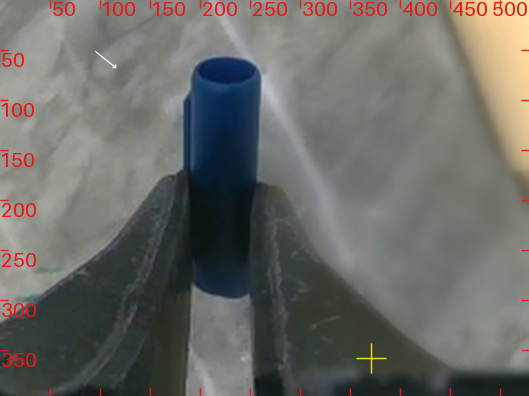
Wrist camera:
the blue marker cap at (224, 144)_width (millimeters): 11
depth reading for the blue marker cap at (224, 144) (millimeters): 136
